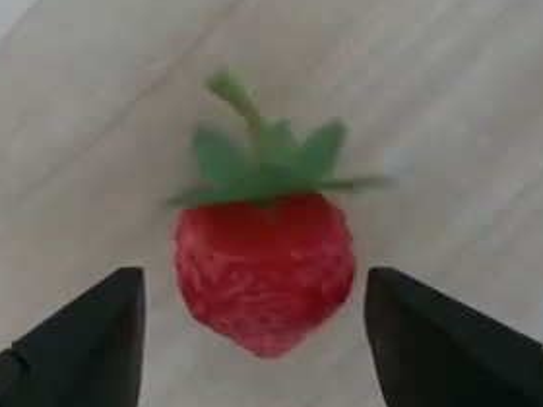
- Quick sanity check: the spot at pixel (223,159) more than 19 centimeters out from the camera? True or false?
- false
- How far does the strawberry near (264,256) sit from the spot at pixel (61,84)?
- around 5.2 centimeters
- Quick one: depth of the strawberry near (264,256)?
- around 10.1 centimeters
- depth of the spot at pixel (142,262)
- around 12.5 centimeters
